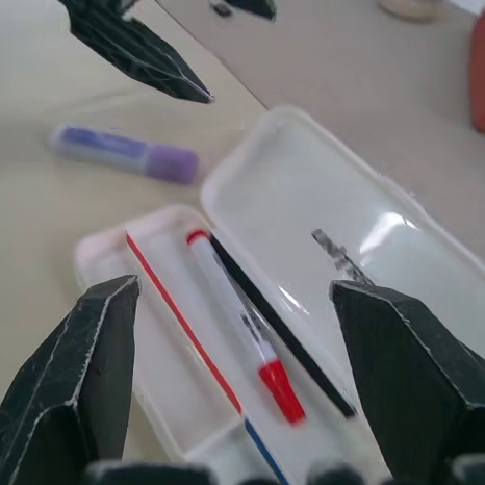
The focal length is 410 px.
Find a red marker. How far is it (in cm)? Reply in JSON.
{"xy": [271, 371], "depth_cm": 21.3}
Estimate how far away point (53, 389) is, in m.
0.062
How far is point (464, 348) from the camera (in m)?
0.067
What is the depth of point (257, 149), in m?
0.259
